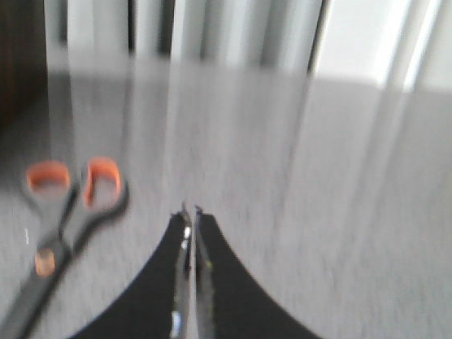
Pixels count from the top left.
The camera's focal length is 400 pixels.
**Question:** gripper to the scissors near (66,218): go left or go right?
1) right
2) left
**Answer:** 2

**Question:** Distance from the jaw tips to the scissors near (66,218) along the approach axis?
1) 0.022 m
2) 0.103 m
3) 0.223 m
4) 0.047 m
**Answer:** 2

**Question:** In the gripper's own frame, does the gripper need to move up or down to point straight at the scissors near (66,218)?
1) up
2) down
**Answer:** 2

